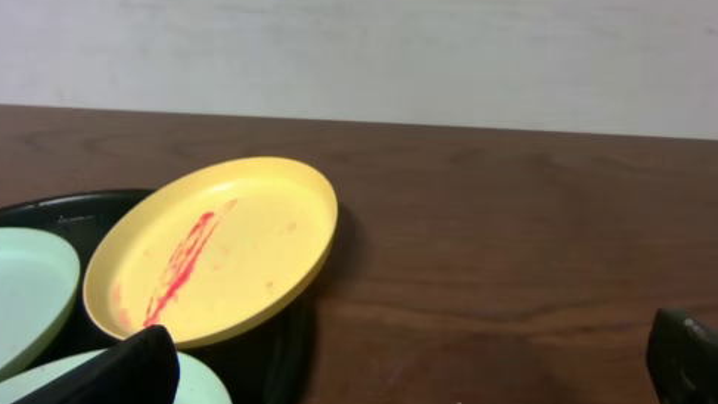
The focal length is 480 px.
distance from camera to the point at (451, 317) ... 33cm
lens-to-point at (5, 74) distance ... 68cm
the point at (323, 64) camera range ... 58cm
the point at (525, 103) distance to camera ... 56cm
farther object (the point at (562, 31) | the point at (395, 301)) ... the point at (562, 31)
